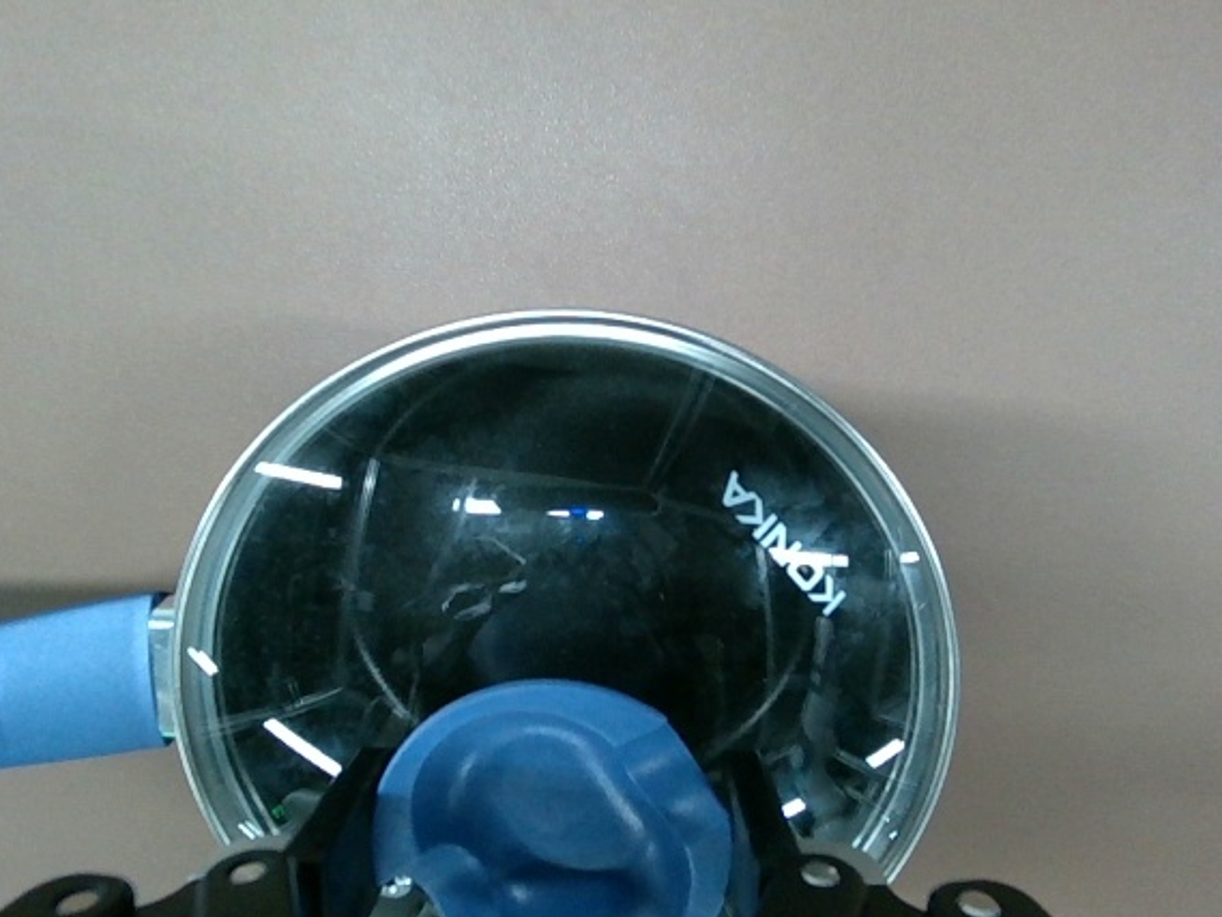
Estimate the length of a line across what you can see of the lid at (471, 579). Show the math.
Real span ≈ 17.0 cm
Opposite edges: (186, 566), (948, 603)
Span in pixels = √((948 − 186)² + (603 − 566)²) = 763 px
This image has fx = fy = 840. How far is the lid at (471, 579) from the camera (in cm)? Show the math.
Distance from the camera = focal length × real span ÷ span in pixels = 840 × 17.0 ÷ 763 = 18.7 cm
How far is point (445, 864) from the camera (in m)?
0.13
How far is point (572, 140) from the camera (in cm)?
23.9
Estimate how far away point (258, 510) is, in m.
0.18
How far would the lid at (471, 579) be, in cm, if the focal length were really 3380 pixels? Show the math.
Distance from the camera = focal length × real span ÷ span in pixels = 3380 × 17.0 ÷ 763 = 75.3 cm
